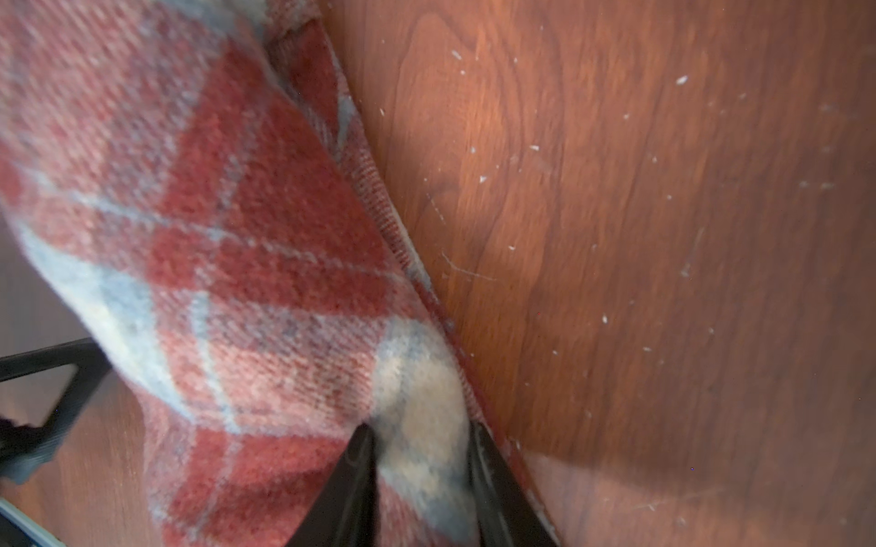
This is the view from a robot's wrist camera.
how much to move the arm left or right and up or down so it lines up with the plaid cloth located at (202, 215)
0.049 m to the left and 0.068 m up, roughly.
